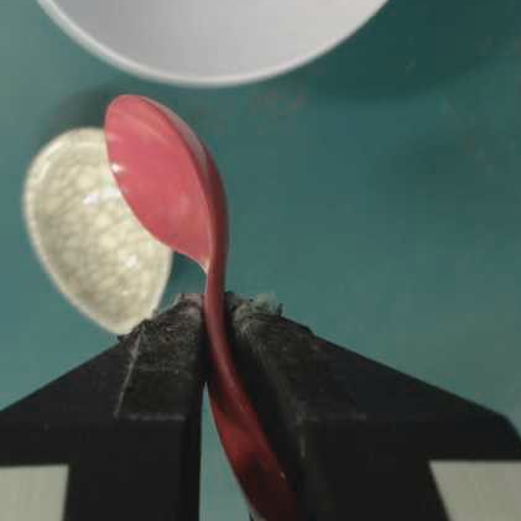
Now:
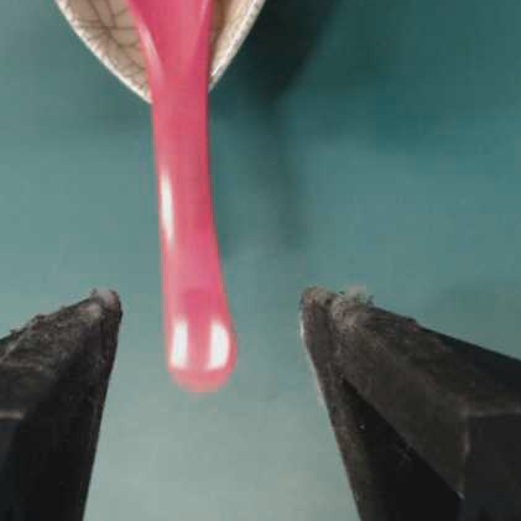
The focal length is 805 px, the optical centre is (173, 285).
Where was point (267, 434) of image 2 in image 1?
[227, 515]
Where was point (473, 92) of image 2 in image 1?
[308, 298]
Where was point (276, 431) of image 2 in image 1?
[232, 512]
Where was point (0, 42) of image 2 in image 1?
[37, 298]
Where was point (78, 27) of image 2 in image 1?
[73, 298]
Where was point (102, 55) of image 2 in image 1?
[87, 311]
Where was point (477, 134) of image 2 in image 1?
[315, 322]
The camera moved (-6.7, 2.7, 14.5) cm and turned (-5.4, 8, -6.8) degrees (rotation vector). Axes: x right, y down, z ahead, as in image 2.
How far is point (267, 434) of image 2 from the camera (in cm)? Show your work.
In image 1: (227, 515)
Lens distortion: small
With the camera's turn undone = (227, 515) rotated by (5.4, -8, 6.8) degrees = (92, 433)
Disparity in x = 92 - 267 = -175 px
Pixels from centre = 92 - 173 = -81 px
Depth = (focal length * move right - pixels from centre * move ahead) / disparity = (805 * (-6.7) - (-81) * 14.5) / (-175) = (-5393.5 - (-1174.5)) / (-175) = -4219 / (-175) = 24.1 cm
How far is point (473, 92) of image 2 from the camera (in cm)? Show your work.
In image 1: (308, 298)
Lens distortion: small
With the camera's turn undone = (308, 298) rotated by (5.4, -8, 6.8) degrees = (197, 232)
Disparity in x = 197 - 473 = -276 px
Pixels from centre = 197 - 173 = 24 px
Depth = (focal length * move right - pixels from centre * move ahead) / disparity = (805 * (-6.7) - 24 * 14.5) / (-276) = (-5393.5 - 348) / (-276) = -5741.5 / (-276) = 20.8 cm
